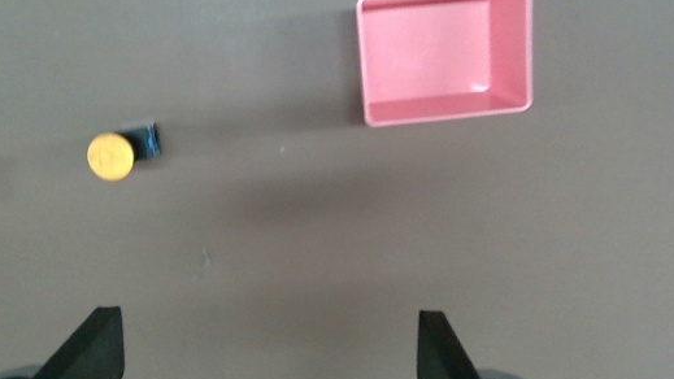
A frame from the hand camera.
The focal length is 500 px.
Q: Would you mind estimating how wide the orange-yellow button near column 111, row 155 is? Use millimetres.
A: Close to 38mm.
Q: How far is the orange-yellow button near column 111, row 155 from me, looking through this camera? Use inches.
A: Approximately 16.2in.
